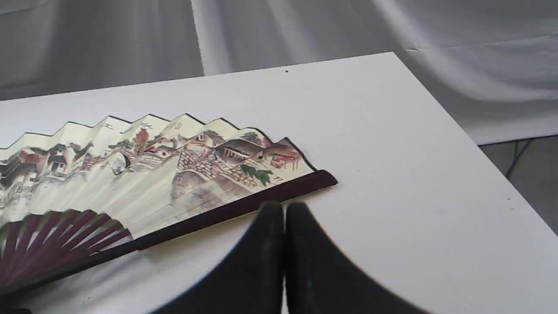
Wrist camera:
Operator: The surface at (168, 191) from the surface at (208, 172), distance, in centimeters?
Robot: approx. 4.6 cm
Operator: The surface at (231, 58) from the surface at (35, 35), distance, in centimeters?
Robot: approx. 66.2 cm
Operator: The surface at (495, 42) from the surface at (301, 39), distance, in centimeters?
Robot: approx. 64.6 cm
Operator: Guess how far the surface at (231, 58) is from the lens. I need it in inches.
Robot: approx. 51.8 in
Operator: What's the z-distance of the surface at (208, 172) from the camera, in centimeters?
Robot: approx. 43.5 cm
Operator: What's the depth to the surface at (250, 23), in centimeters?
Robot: approx. 125.1 cm
